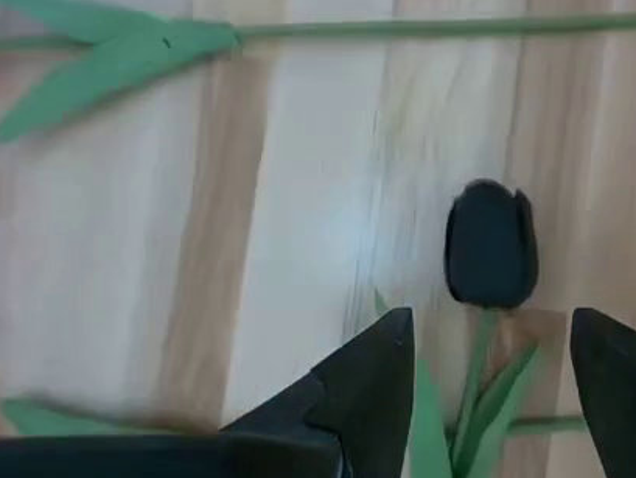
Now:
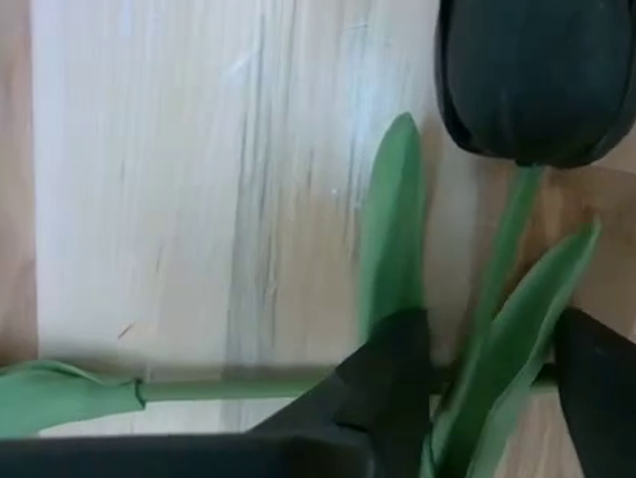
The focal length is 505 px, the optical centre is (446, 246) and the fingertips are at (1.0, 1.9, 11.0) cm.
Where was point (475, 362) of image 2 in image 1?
[467, 418]
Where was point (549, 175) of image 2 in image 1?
[503, 316]
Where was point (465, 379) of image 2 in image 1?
[462, 431]
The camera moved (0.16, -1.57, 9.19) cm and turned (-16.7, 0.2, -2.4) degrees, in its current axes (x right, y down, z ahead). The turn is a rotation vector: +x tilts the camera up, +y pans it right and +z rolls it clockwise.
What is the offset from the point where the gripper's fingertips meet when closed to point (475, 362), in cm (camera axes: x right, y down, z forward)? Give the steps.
Match in image 1: (467, 418)
Lens distortion: small
Without the rotation = (467, 418) rotated by (16.7, -0.2, 2.4) degrees = (460, 265)
Parallax in y = 265 − 362 = -97 px
Pixels from centre = 265 − 246 = 19 px
Depth = (focal length × move down − pixels from centre × move ahead) ÷ parallax = (505 × (-1.57) − 19 × 9.19) ÷ (-97) = (-792.85 − 174.61) ÷ (-97) = -967.46 ÷ (-97) = 10.0 cm
Right of the camera = (x − centre x) × depth ÷ focal length = (475 − 446) × 10.0 ÷ 505 = 0.6 cm
Down from the camera = (y − centre y) × depth ÷ focal length = (362 − 246) × 10.0 ÷ 505 = 2.3 cm
Offset = (right, down, depth) − fingertips = (0.6, 2.3, 10.0) − (1.0, 1.9, 11.0) = (-0.4, 0.4, -1.0) cm
Between the fingers? yes
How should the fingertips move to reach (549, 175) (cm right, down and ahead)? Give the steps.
Match in image 1: (503, 316)
Lens distortion: small
Without the rotation = (503, 316) rotated by (16.7, -0.2, 2.4) degrees = (501, 170)
Parallax in x = 501 − 549 = -48 px
Pixels from centre = 501 − 446 = 55 px
Depth = (focal length × move right − pixels from centre × move ahead) ÷ parallax = (505 × 0.16 − 55 × 9.19) ÷ (-48) = (80.8 − 505.45) ÷ (-48) = -424.65 ÷ (-48) = 8.8 cm
Right of the camera = (x − centre x) × depth ÷ focal length = (549 − 446) × 8.8 ÷ 505 = 1.8 cm
Down from the camera = (y − centre y) × depth ÷ focal length = (175 − 246) × 8.8 ÷ 505 = -1.2 cm
Offset = (right, down, depth) − fingertips = (1.8, -1.2, 8.8) − (1.0, 1.9, 11.0) = (0.8, -3.1, -2.2) cm
Between the fingers? no
